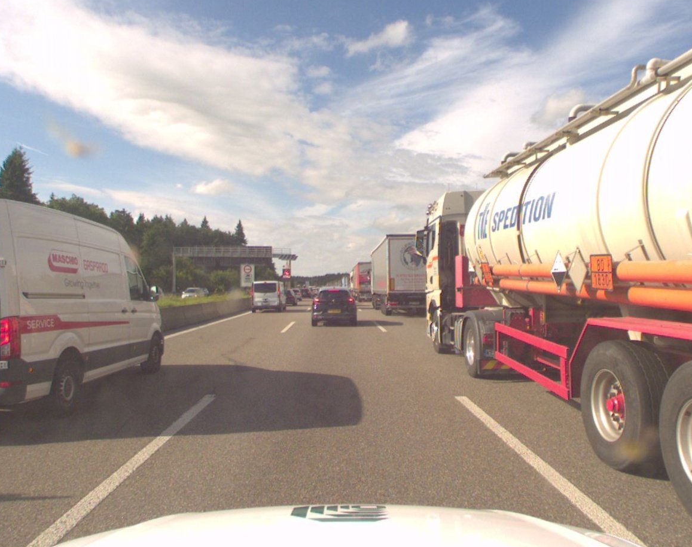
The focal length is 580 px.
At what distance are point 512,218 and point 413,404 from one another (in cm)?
282

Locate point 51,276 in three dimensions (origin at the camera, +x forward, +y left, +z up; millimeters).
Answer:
(6724, 3473, -39)

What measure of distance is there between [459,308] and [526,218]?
6.04 m

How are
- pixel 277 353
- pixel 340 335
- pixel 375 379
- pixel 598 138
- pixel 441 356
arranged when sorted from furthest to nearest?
1. pixel 340 335
2. pixel 277 353
3. pixel 441 356
4. pixel 375 379
5. pixel 598 138

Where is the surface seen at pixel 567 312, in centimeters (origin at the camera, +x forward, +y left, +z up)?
(788, -296, -52)

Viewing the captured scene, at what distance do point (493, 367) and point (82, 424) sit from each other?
5.97m

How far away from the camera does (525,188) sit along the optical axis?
774 centimetres

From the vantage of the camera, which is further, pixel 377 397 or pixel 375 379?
pixel 375 379

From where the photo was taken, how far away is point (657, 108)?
4908 millimetres

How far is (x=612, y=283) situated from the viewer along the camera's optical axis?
4782 millimetres

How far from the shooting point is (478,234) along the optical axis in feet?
32.0

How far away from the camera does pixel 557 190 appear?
6428 millimetres

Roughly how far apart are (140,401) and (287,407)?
6.80 ft

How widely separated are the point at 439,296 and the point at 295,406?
606 centimetres

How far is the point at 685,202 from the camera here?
406cm

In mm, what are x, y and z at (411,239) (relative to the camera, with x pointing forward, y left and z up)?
(28008, -3132, 1613)

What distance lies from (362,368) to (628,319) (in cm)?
641

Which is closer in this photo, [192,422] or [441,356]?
[192,422]

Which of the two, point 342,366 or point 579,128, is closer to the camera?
point 579,128

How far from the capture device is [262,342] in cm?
1620

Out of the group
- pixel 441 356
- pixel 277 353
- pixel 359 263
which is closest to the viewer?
pixel 441 356

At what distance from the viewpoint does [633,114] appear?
17.5ft

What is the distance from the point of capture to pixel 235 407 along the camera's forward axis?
7.30 meters
